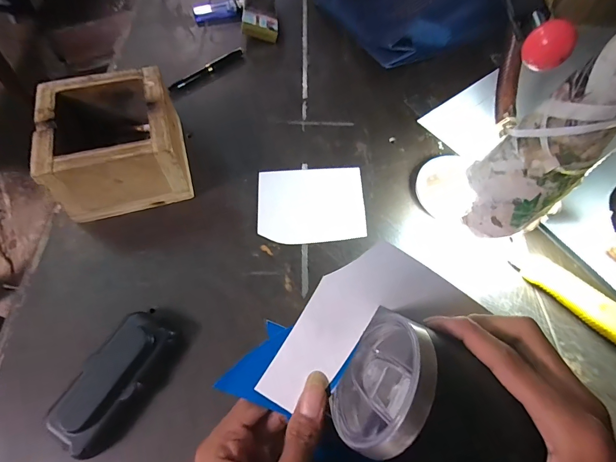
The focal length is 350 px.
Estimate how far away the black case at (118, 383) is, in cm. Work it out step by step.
Endpoints: (153, 309), (62, 444)
Physical span ≈ 13.2 cm
Span in pixels = √((153 - 62)² + (444 - 309)²) = 163 px
Depth = focal length · physical span / span in pixels = 350 · 13.2 / 163 = 28.3 cm
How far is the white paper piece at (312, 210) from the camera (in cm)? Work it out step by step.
Endpoints: (257, 206), (365, 207)
Physical span ≈ 11.8 cm
Span in pixels = √((365 - 257)² + (207 - 206)²) = 108 px
Depth = focal length · physical span / span in pixels = 350 · 11.8 / 108 = 38.2 cm
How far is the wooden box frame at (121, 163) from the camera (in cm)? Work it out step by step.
Endpoints: (29, 158), (183, 131)
Physical span ≈ 16.2 cm
Span in pixels = √((183 - 29)² + (158 - 131)²) = 156 px
Depth = focal length · physical span / span in pixels = 350 · 16.2 / 156 = 36.3 cm
